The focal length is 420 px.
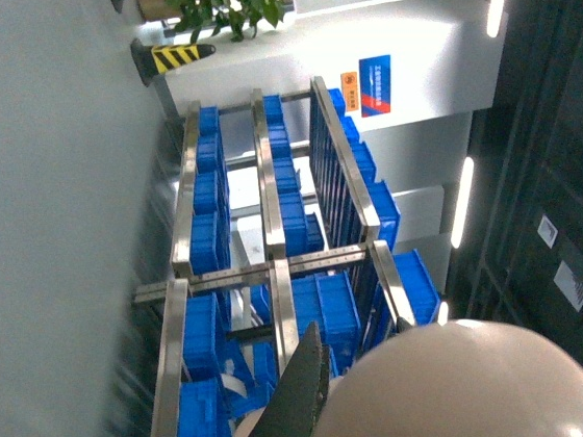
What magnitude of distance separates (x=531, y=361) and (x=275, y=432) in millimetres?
49

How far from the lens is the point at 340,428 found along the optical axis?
73 millimetres

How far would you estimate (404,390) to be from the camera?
0.245 ft

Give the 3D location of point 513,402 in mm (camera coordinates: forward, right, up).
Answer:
(67, 37, -31)

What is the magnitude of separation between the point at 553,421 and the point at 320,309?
201.9 cm

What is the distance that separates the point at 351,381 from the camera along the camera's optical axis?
0.274 ft

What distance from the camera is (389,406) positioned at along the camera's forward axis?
0.073 meters

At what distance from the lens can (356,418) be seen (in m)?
0.073

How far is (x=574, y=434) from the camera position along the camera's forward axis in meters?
0.062

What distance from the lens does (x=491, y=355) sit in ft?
0.247

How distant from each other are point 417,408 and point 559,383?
0.081 feet

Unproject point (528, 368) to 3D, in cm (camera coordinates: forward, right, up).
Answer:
(7.2, 4.3, -2.7)

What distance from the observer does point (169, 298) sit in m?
2.164

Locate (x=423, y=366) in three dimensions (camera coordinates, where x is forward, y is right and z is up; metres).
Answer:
(0.078, 0.025, -0.029)

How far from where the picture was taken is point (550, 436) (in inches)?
2.44
